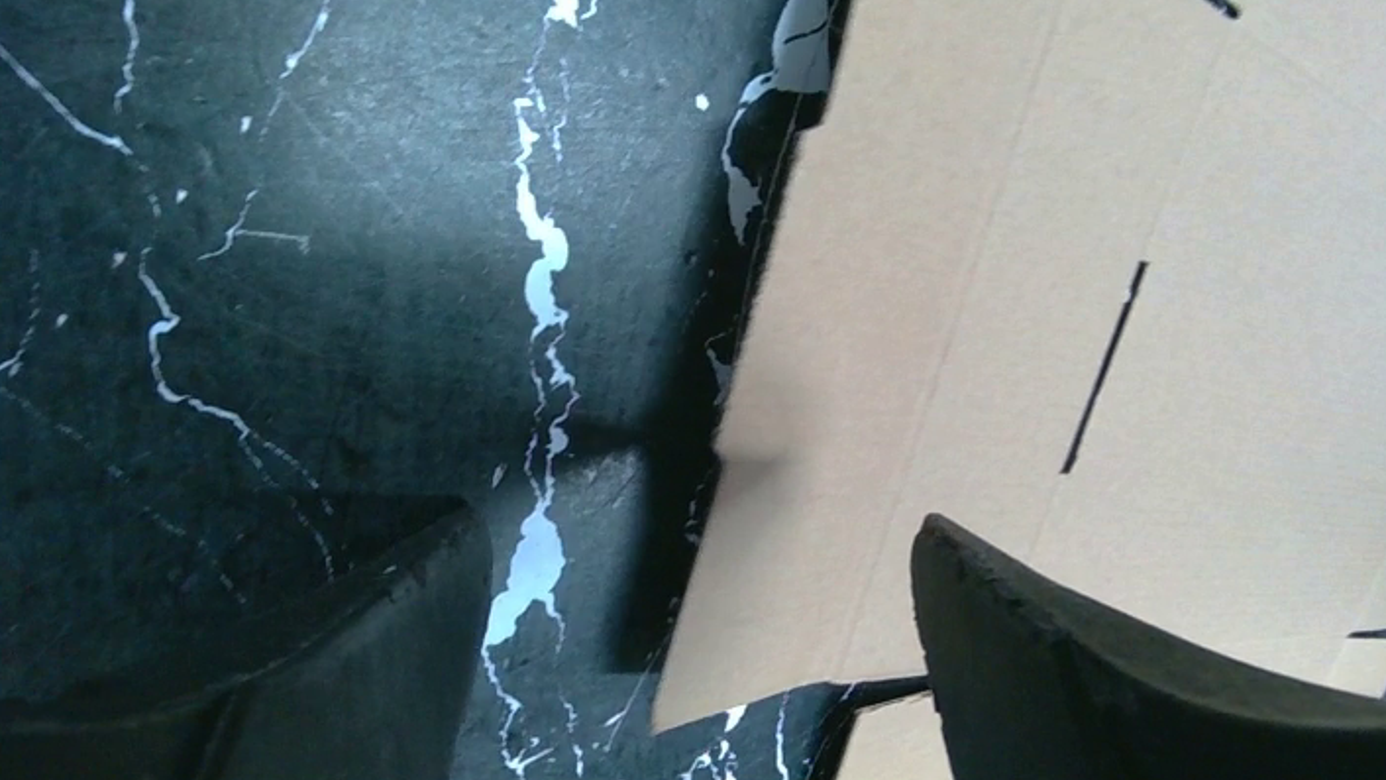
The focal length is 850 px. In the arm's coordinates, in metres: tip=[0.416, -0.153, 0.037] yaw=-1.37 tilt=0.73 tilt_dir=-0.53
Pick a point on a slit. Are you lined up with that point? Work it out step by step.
Slit: at (1137, 279)
Going straight down, the gripper lands at: (646, 483)
Gap right in the image ≈ 0.144 m
Gap up in the image ≈ 0.026 m
Image right, in the arm's axes = (cos(yaw), sin(yaw)) = (cos(-1.37), sin(-1.37)) = (0.199, -0.980)
Image up, in the arm's axes = (-sin(yaw), cos(yaw)) = (0.980, 0.199)
Move = gap right × image right + gap up × image up = 0.144 × (0.199, -0.980) + 0.026 × (0.980, 0.199) = (0.054, -0.136) m
New position = tip + move = (0.416, -0.153) + (0.054, -0.136) = (0.470, -0.289) m
Length of the move = √(0.054² + (-0.136)²) = 0.146 m
Lined up (within 0.02 m)? 0.146 ≥ 0.02, so no
